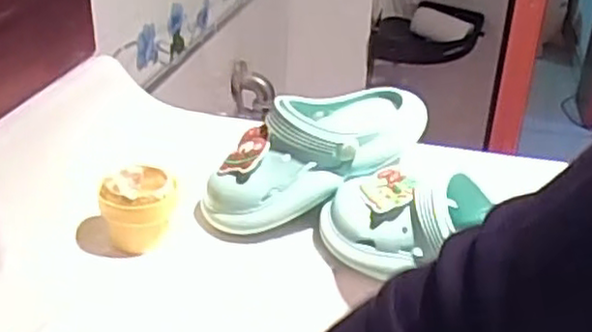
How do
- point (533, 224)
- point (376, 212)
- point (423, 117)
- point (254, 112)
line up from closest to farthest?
point (533, 224) < point (376, 212) < point (423, 117) < point (254, 112)

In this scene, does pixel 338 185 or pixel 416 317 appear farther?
pixel 338 185

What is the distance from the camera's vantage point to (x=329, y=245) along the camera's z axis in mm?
557

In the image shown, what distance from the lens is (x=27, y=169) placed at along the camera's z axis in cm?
53.1

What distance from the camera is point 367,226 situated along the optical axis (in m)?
0.533

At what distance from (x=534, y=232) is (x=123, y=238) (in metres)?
0.366

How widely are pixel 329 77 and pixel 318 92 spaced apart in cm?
4.2

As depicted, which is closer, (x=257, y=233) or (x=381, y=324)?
(x=381, y=324)

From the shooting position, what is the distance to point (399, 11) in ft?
5.931

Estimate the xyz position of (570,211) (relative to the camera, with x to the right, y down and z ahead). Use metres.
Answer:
(0.090, 0.015, 0.231)

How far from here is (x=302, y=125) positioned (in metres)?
0.550

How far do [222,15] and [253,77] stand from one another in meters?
0.166

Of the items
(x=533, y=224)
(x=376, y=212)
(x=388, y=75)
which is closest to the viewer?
(x=533, y=224)

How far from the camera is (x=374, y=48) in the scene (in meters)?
1.620

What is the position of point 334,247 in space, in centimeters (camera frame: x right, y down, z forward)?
(3.0, 6.3, 54.9)

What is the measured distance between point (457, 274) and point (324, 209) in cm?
30.1

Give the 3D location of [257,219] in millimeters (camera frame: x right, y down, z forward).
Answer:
(-30, 42, 562)

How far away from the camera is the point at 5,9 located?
1.680 ft

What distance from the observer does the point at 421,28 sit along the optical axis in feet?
5.391

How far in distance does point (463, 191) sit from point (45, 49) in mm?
357

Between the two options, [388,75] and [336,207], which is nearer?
[336,207]

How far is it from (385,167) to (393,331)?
0.989ft

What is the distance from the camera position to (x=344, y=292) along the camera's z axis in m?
0.547
